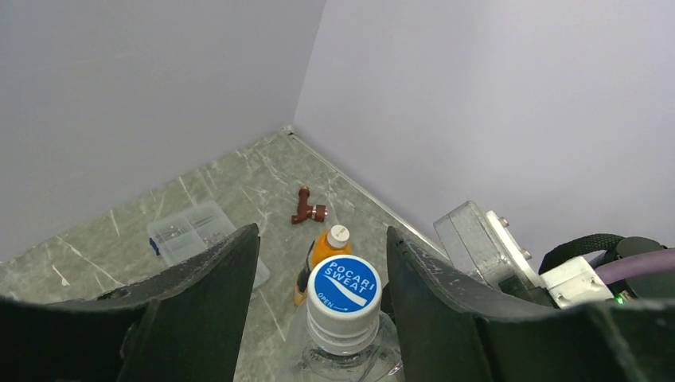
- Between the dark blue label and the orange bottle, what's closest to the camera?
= dark blue label
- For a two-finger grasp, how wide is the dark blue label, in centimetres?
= 2.4
